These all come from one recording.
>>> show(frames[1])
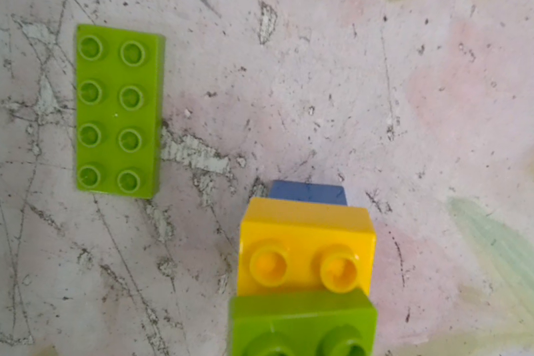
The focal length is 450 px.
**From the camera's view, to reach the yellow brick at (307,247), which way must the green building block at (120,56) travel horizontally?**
right

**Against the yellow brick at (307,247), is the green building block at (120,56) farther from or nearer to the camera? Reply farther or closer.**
farther

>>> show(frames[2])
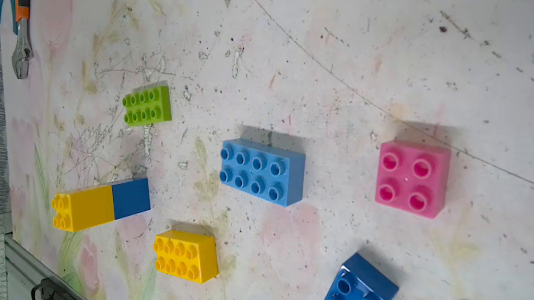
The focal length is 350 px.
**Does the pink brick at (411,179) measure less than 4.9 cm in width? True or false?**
true

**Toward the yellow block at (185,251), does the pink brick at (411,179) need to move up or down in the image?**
down

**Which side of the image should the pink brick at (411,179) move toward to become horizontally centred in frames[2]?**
left

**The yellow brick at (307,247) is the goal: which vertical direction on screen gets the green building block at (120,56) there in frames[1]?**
down

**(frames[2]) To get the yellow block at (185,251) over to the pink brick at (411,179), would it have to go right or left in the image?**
right

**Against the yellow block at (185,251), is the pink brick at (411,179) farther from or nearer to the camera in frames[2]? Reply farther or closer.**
closer

